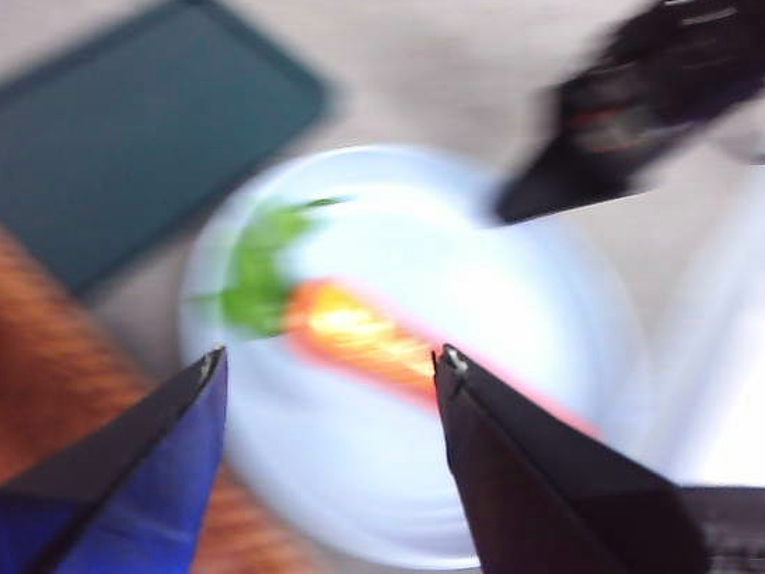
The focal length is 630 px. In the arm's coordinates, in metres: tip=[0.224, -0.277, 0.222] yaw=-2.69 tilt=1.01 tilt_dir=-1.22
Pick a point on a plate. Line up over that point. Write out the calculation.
Plate: pixel (343, 454)
Where the gripper would land: (274, 550)
Error right in the picture ≈ 0.038 m
Error up in the picture ≈ 0.057 m
Picture right, in the arm's axes = (cos(yaw), sin(yaw)) = (cos(-2.69), sin(-2.69)) = (-0.900, -0.436)
Picture up, in the arm's axes = (-sin(yaw), cos(yaw)) = (0.436, -0.900)
Move = error right × picture right + error up × picture up = 0.038 × (-0.900, -0.436) + 0.057 × (0.436, -0.900) = (-0.009, -0.068) m
New position = tip + move = (0.224, -0.277) + (-0.009, -0.068) = (0.215, -0.345) m
Distance to move = √((-0.009)² + (-0.068)²) = 0.069 m
Lined up before the move (within 0.02 m)? 0.069 ≥ 0.02, so no
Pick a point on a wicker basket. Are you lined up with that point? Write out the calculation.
Wicker basket: pixel (48, 378)
Where the gripper would land: (274, 550)
Error right in the picture ≈ -0.105 m
Error up in the picture ≈ 0.074 m
Picture right, in the arm's axes = (cos(yaw), sin(yaw)) = (cos(-2.69), sin(-2.69)) = (-0.900, -0.436)
Picture up, in the arm's axes = (-sin(yaw), cos(yaw)) = (0.436, -0.900)
Move = error right × picture right + error up × picture up = -0.105 × (-0.900, -0.436) + 0.074 × (0.436, -0.900) = (0.127, -0.021) m
New position = tip + move = (0.224, -0.277) + (0.127, -0.021) = (0.351, -0.298) m
Distance to move = √(0.127² + (-0.021)²) = 0.129 m
Lined up (within 0.02 m)? 0.129 ≥ 0.02, so no
